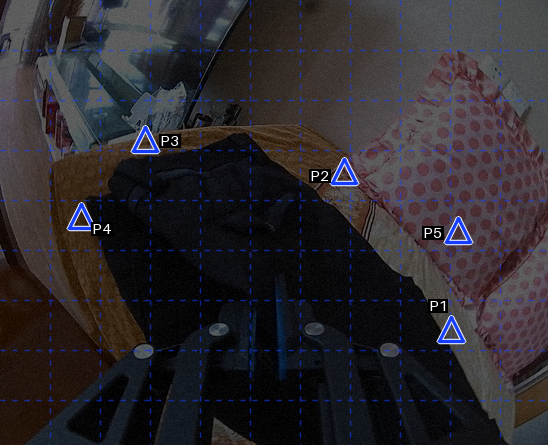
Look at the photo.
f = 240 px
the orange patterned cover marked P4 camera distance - 14 cm.
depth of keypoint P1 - 32 cm.
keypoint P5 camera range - 41 cm.
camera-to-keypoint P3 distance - 22 cm.
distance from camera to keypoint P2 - 48 cm.
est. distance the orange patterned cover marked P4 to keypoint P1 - 54 cm.
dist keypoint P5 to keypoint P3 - 58 cm.
